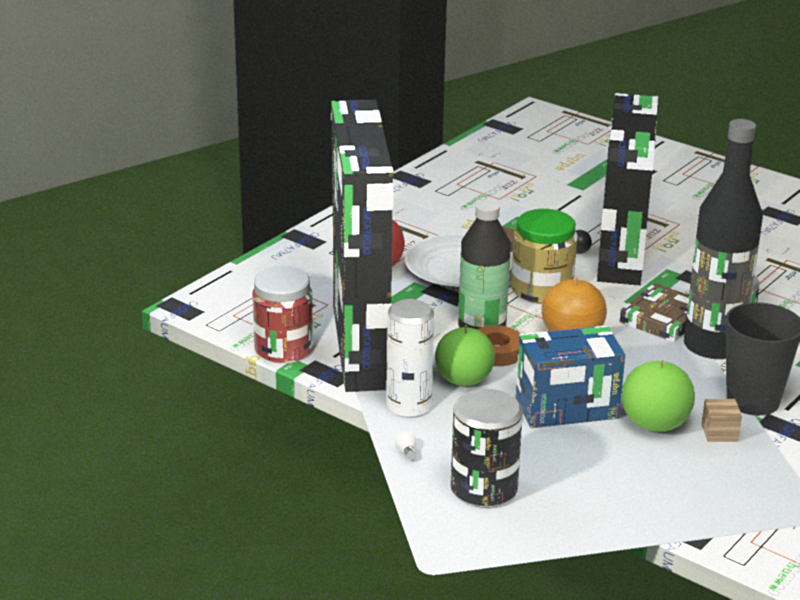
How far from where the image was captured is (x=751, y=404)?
1.912 m

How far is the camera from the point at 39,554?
301.0 centimetres

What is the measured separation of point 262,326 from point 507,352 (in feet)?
0.986

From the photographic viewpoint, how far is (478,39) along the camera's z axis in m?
4.974

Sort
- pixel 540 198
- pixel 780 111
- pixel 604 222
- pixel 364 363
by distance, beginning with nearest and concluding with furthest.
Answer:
1. pixel 364 363
2. pixel 604 222
3. pixel 540 198
4. pixel 780 111

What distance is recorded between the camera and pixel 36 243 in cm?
404.3

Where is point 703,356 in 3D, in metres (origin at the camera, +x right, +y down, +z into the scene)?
(0.377, 0.070, 2.030)

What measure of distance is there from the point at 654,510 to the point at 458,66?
10.981ft

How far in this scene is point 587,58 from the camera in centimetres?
514.4

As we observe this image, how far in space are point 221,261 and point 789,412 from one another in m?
2.247

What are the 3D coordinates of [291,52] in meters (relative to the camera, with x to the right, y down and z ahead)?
(-0.241, -0.550, 3.630)

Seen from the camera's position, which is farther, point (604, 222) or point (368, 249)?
point (604, 222)

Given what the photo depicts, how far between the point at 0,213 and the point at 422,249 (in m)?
2.215

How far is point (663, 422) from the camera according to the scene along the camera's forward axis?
1.853 meters

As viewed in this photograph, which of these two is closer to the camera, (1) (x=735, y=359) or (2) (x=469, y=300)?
(1) (x=735, y=359)

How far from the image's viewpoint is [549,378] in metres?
1.860

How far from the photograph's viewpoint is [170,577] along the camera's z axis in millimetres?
2959
